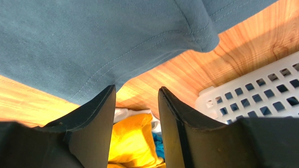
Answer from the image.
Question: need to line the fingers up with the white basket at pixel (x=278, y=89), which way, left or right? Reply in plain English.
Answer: Looks like right.

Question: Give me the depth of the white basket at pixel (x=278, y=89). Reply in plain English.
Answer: Roughly 0.157 metres from the viewpoint.

